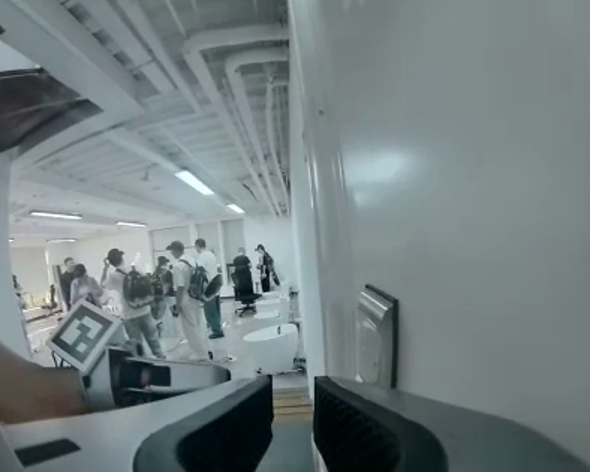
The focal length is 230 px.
### Given pixel (381, 87) and pixel (228, 69), return the one closer to the camera.
[A] pixel (381, 87)
[B] pixel (228, 69)
A

### Tell me the distance from the viewpoint to pixel (443, 213).
[A] 51 mm
[B] 99 mm
B

### What's the depth to pixel (196, 331)?
[A] 1230 mm
[B] 1876 mm
[C] 2861 mm
C

### From pixel (402, 276), how far is pixel (196, 331)?
[A] 6212 mm
[B] 3352 mm
[C] 1809 mm
B

